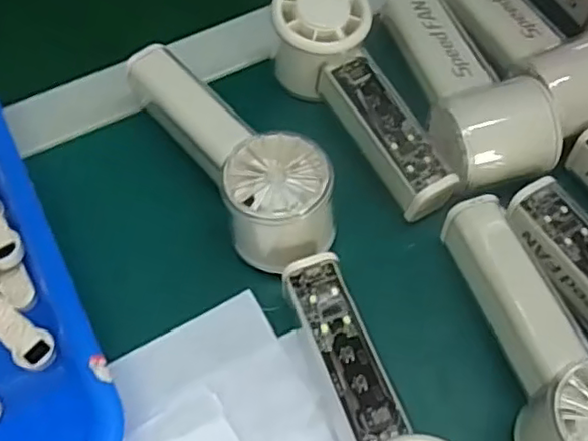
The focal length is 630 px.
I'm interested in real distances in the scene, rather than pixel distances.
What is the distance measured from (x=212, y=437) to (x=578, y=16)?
13.71 inches

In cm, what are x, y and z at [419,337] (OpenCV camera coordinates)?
(6.8, 6.3, 34.2)

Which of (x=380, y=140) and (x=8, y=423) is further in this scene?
(x=380, y=140)

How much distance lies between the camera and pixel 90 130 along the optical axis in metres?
0.393

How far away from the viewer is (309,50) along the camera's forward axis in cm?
36.4

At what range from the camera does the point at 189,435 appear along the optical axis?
12.29 inches

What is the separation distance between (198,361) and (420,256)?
0.135m

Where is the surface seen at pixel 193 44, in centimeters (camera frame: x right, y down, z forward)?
(-6.6, -11.7, 42.3)

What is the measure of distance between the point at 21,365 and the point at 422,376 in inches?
8.10

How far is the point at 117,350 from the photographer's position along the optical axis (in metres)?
0.331

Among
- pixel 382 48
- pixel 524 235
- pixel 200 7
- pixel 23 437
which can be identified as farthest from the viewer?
pixel 200 7

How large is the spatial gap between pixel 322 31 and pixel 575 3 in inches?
7.27

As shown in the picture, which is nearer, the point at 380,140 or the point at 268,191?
the point at 268,191

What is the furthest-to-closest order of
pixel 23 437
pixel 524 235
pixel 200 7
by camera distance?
pixel 200 7
pixel 524 235
pixel 23 437

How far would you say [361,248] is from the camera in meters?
0.366

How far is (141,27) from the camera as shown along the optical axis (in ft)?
1.911

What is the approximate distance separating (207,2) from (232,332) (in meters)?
0.371

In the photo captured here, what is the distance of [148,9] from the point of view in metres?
0.582

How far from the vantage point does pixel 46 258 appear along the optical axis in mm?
329

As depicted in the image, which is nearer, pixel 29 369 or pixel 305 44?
pixel 29 369

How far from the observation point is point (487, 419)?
0.321 m

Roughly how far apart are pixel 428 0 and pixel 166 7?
279 mm

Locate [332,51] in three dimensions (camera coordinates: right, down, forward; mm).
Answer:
(22, -97, 363)
